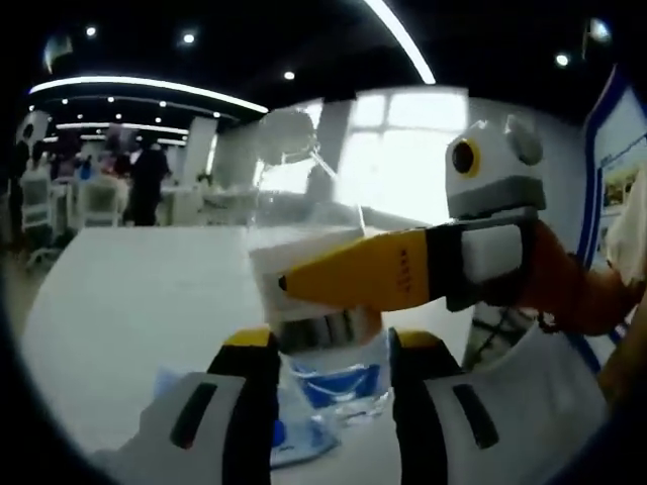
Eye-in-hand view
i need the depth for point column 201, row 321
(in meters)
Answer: I'd say 0.327 m.
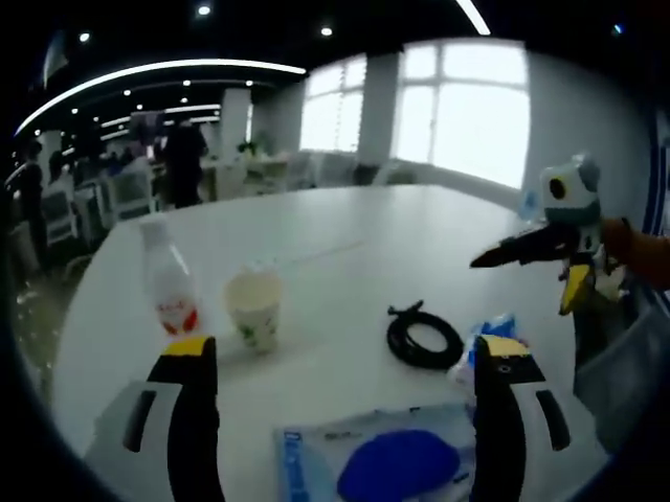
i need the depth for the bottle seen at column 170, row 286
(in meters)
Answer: I'd say 0.148 m.
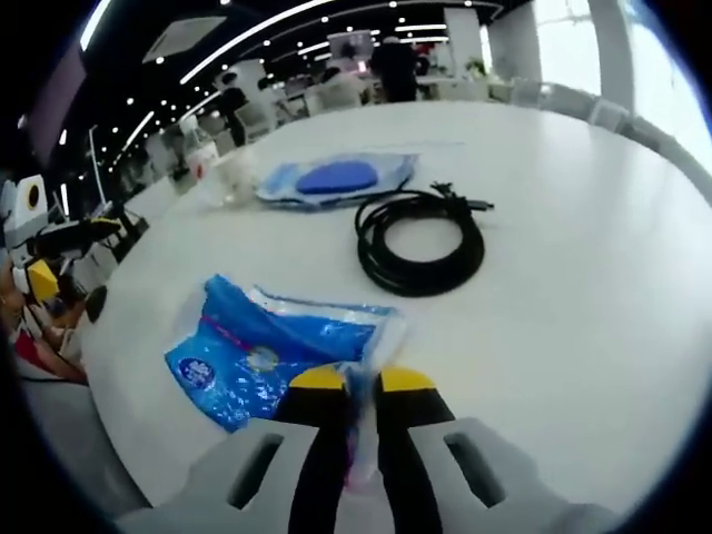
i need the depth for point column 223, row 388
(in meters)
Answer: I'd say 0.104 m.
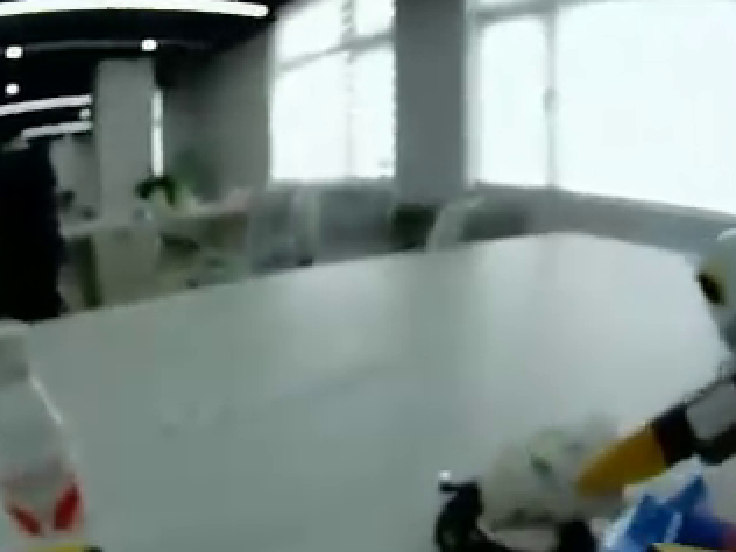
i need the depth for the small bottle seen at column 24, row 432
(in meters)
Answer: I'd say 0.200 m.
